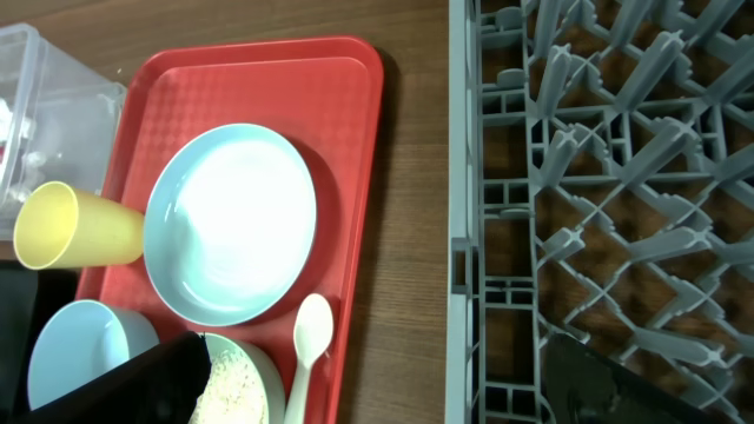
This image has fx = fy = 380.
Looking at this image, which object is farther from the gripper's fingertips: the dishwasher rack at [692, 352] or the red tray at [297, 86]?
the red tray

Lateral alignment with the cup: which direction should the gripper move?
left

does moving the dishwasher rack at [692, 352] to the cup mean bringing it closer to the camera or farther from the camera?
farther

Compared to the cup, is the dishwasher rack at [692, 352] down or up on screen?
down

